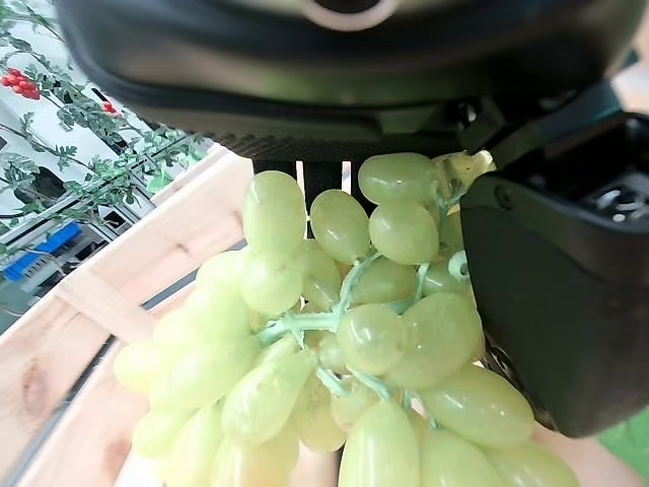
What is the depth value of the point at 562,430?
a: 65.1 cm b: 6.8 cm c: 30.7 cm d: 14.5 cm
Answer: b
What depth does the camera see the point at 196,76 at?
a: 10.3 cm b: 4.7 cm c: 1.0 cm d: 2.2 cm
Answer: b
Say which is nearer to the lens: the point at 99,333 or the point at 127,356.
a: the point at 99,333 b: the point at 127,356
Answer: b
The point at 353,330 closer than 4 cm to the lens?
a: Yes b: No
Answer: b
Depth of the point at 288,255 from the viewer?
a: 4.2 cm b: 8.5 cm c: 2.0 cm
Answer: b
I'd like the distance from the camera to the point at 460,358.
a: 7.6 cm b: 30.3 cm c: 15.2 cm d: 3.8 cm
Answer: a
Estimate, in the real 3D scene, the distance from the point at 288,255 to the point at 196,76.
a: 1.1 cm b: 2.3 cm c: 4.7 cm
Answer: c
What is the direct line distance between the point at 562,430 and the point at 99,333?
a: 21.3 cm b: 33.9 cm
Answer: b
